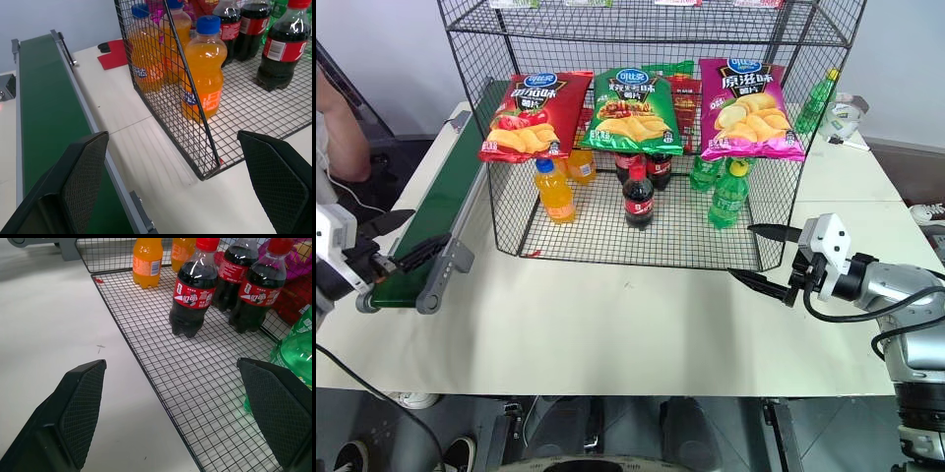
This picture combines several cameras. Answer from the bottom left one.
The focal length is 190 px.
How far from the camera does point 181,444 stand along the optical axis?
8.64 inches

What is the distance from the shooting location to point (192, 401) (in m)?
0.26

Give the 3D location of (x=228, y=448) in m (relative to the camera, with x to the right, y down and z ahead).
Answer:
(0.087, 0.110, 0.222)

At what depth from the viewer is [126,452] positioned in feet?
0.68

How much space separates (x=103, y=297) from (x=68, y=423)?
0.37 m

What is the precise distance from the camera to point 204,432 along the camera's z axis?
0.762ft

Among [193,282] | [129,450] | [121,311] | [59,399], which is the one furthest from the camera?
[121,311]

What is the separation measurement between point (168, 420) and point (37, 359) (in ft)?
0.67

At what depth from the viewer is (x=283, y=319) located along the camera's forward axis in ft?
1.30

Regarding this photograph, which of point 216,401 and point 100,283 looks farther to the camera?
point 100,283

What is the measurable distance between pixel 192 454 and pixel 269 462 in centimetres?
8.9

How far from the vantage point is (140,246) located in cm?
37.2

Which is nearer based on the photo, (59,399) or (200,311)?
(59,399)

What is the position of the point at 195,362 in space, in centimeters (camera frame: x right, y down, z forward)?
(6.6, 1.3, 30.7)

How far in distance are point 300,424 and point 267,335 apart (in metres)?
0.36

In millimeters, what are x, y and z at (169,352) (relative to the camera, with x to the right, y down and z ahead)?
(25, -2, 315)

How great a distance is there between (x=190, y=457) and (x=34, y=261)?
0.53 meters

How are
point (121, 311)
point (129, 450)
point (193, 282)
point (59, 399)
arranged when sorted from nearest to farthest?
point (59, 399)
point (129, 450)
point (193, 282)
point (121, 311)

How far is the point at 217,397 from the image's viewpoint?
0.881 feet

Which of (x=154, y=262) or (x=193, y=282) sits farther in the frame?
(x=154, y=262)

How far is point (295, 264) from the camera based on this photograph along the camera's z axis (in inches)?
15.58

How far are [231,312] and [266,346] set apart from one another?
3.48 inches

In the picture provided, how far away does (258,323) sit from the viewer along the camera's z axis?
34.4 cm
